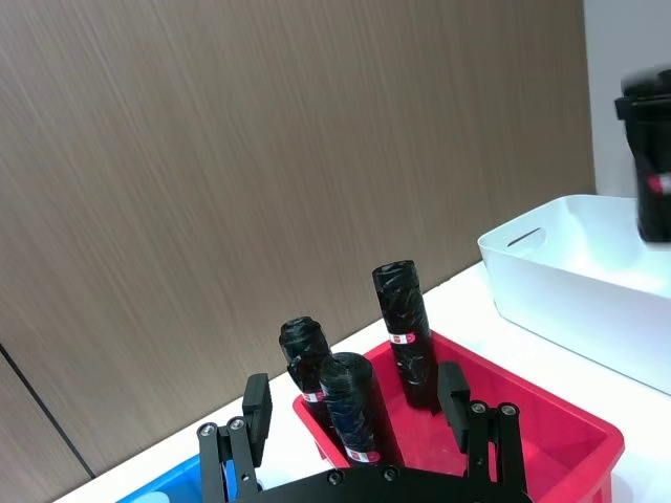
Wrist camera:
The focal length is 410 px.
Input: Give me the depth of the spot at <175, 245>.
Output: That's 51.2 centimeters.
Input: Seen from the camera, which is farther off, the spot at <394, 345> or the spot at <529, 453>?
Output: I'd go with the spot at <394, 345>.
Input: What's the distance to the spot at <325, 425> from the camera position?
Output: About 39.8 centimeters.
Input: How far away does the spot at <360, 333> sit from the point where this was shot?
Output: Looks like 65.3 centimeters.
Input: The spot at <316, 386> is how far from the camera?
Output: It's roughly 38.5 centimeters from the lens.
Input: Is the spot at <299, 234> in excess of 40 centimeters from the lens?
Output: yes
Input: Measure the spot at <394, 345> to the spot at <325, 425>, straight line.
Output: Straight line: 10.9 centimeters.
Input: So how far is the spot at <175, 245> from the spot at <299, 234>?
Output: About 16.4 centimeters.
